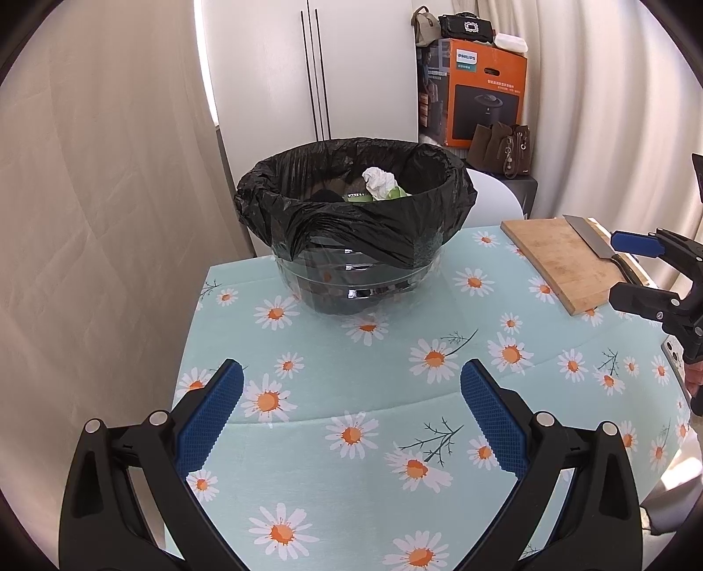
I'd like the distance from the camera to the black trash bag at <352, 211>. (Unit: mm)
210 mm
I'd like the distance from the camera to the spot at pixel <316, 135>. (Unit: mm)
1169 mm
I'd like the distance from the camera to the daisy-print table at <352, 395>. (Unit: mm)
280 mm
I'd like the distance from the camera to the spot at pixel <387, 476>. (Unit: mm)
212 mm
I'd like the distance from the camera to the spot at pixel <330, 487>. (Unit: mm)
207 mm
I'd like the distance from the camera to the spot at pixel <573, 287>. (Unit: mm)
340 mm
